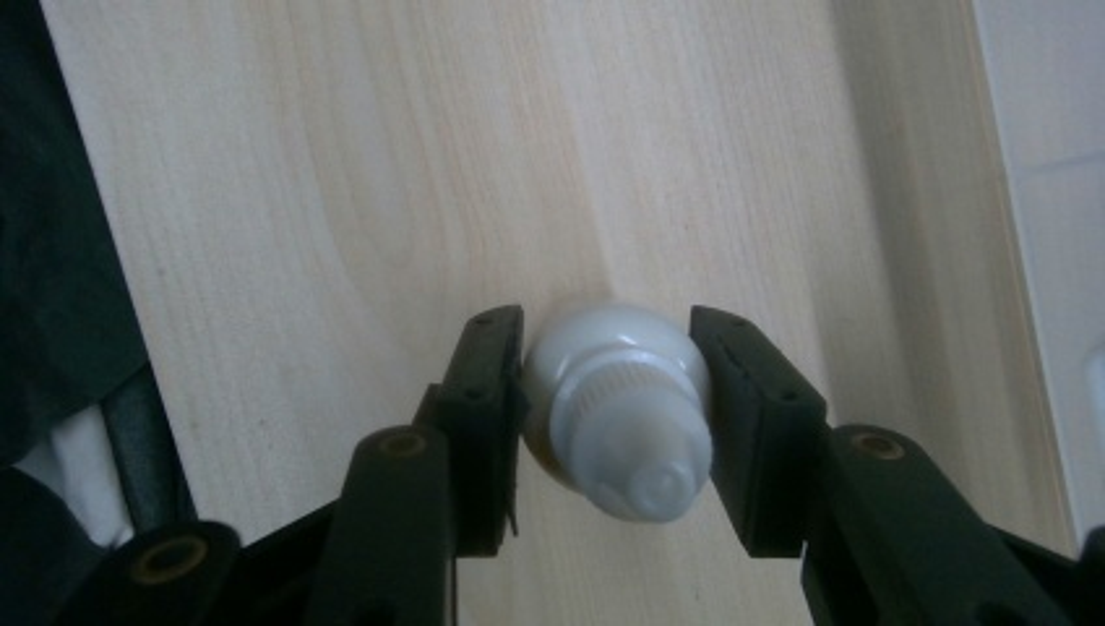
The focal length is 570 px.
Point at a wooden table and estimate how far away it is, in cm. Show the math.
Location: (324, 196)
Edges: (129, 276), (1020, 276)
Size in pixels = 1020 - 129 = 891 px
True size: about 22.0 cm
Depth = focal length * true size / size in pixels = 570 * 22.0 / 891 = 14.1 cm
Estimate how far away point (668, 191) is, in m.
0.137
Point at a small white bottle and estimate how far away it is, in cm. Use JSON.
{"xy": [613, 418], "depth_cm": 7.2}
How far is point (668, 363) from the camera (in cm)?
8.2
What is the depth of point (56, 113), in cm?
18.6
